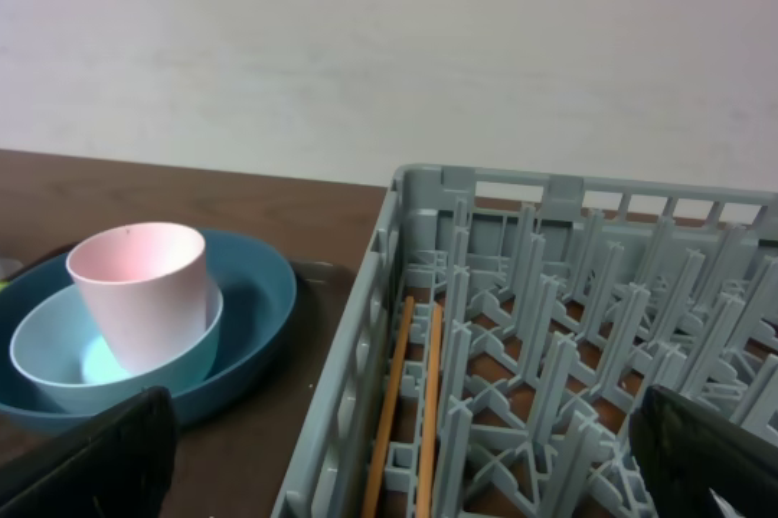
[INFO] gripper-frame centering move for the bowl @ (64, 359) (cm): left: 21.1, down: 10.8
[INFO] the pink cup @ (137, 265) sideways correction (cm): left: 17.4
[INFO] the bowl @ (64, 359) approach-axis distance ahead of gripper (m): 0.165
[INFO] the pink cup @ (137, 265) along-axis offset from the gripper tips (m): 0.206
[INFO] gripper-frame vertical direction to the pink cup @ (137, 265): down
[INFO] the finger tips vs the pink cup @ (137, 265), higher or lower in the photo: lower
